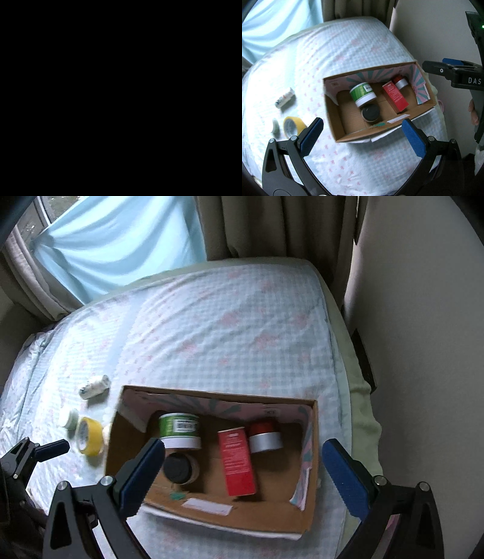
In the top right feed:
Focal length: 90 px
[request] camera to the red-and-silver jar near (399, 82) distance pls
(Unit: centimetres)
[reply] 29 centimetres.
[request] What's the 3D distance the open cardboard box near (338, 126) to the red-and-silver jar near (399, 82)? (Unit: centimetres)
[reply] 23 centimetres.
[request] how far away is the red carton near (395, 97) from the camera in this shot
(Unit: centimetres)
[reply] 27 centimetres.
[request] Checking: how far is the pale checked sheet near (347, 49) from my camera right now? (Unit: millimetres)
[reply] 390 millimetres.
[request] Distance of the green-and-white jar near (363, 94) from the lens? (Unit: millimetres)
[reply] 251 millimetres.
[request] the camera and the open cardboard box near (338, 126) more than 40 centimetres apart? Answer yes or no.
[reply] No.
